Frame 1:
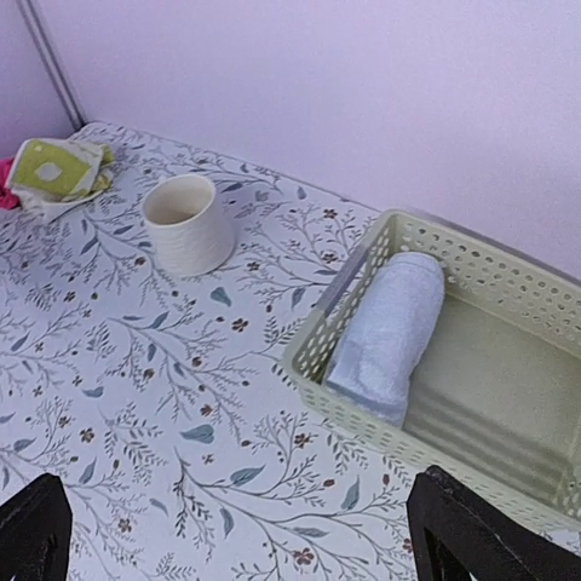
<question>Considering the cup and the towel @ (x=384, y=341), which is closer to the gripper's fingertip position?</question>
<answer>the towel</answer>
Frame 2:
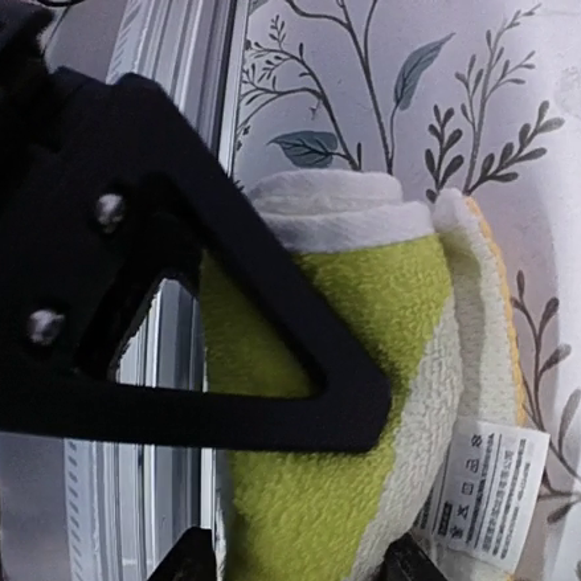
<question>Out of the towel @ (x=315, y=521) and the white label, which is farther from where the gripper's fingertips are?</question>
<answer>the white label</answer>
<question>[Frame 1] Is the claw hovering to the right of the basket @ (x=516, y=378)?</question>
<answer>no</answer>
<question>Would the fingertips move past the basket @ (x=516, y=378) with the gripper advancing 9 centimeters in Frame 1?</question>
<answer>no</answer>
